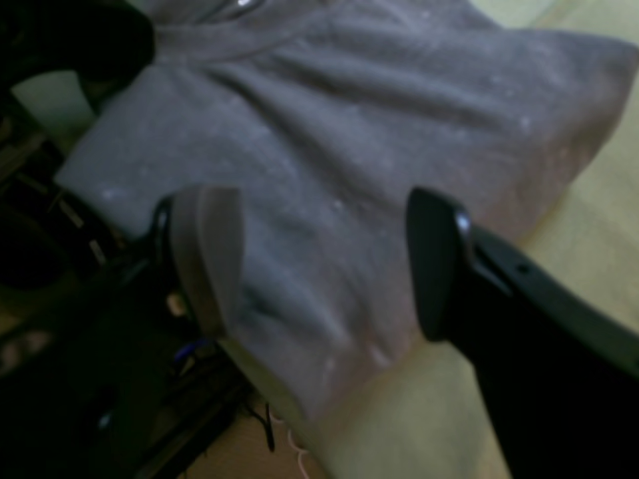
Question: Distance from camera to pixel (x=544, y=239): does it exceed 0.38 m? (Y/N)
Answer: N

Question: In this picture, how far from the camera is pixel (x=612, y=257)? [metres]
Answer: 0.207

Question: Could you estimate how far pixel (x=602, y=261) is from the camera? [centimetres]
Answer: 20.6

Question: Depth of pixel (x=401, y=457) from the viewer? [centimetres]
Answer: 18.1

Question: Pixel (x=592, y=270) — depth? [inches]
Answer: 8.1

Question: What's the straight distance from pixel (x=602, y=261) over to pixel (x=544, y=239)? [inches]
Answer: 1.4

